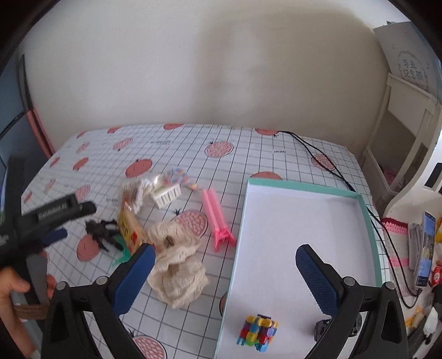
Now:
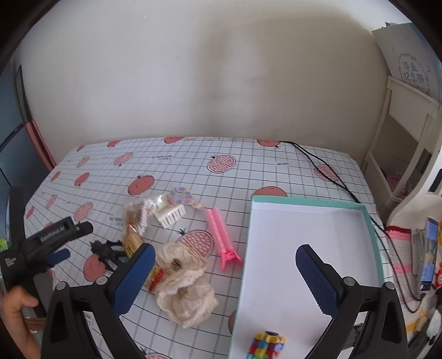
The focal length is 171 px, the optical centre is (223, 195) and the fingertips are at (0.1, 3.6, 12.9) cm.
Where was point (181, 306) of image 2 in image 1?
[171, 284]
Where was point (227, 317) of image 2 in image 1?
[218, 299]
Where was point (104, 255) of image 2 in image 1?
[98, 234]
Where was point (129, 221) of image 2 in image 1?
[125, 199]
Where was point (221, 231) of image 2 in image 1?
[216, 211]
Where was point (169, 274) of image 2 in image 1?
[160, 250]
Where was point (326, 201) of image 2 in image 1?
[322, 188]
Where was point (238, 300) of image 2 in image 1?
[230, 281]
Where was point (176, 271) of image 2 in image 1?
[168, 247]
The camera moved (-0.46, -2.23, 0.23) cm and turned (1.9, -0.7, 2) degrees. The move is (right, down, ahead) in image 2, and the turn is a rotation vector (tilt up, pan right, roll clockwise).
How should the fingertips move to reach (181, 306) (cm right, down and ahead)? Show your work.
Match in image 1: (171, 284)
Lens distortion: too large to triangulate
Depth by eye ≈ 17.4 cm
Right of the camera ≈ -5.2 cm
Down from the camera ≈ 13.8 cm
Offset = (right, down, depth) − fingertips = (-5.2, 13.8, 17.4) − (0.1, 3.6, 12.9) = (-5.3, 10.2, 4.5) cm
Between the fingers? no
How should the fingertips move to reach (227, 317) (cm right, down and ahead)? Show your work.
Match in image 1: (218, 299)
Lens distortion: too large to triangulate
Depth by eye ≈ 18.5 cm
Right of the camera ≈ 0.5 cm
Down from the camera ≈ 16.3 cm
Offset = (right, down, depth) − fingertips = (0.5, 16.3, 18.5) − (0.1, 3.6, 12.9) = (0.4, 12.7, 5.6) cm
Between the fingers? no
